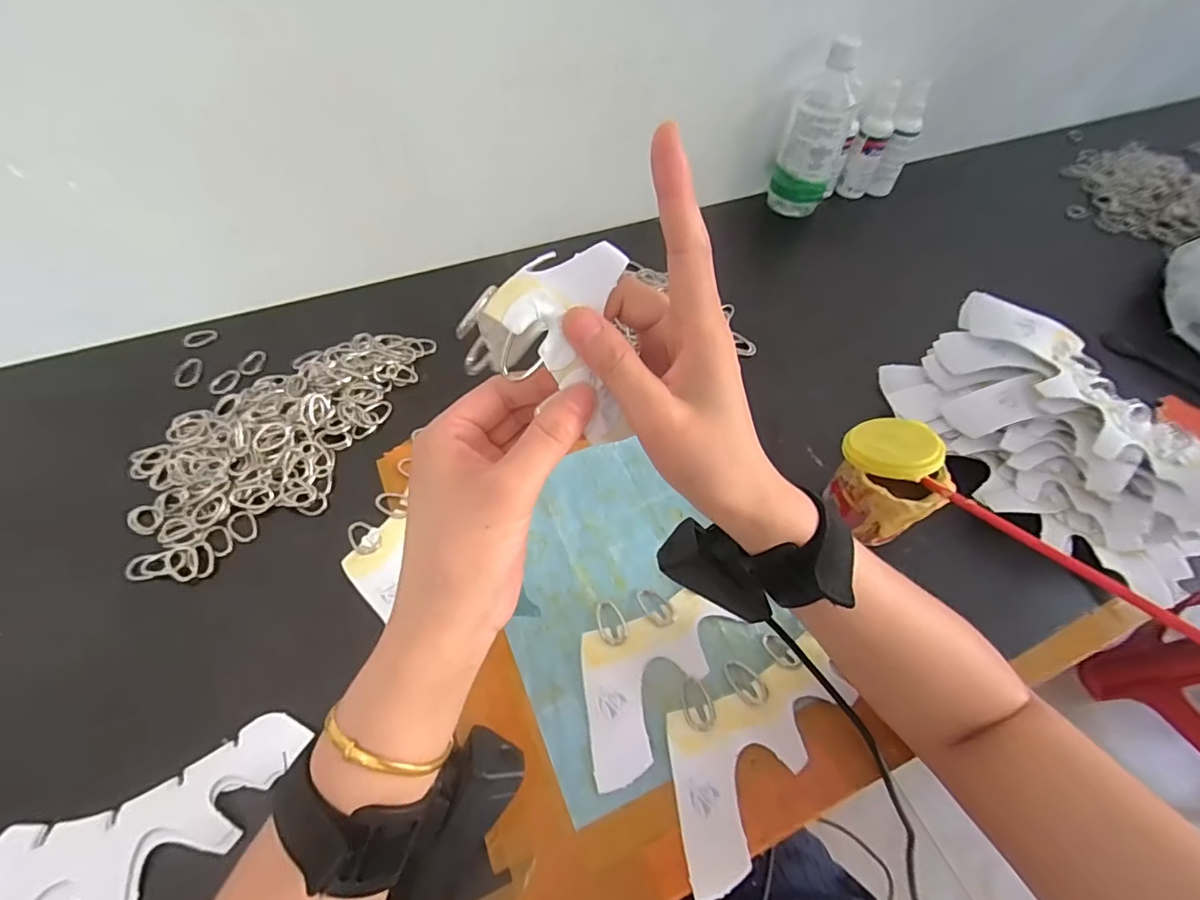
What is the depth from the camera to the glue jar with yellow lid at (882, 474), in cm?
41.5
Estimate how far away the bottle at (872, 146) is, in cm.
68.2
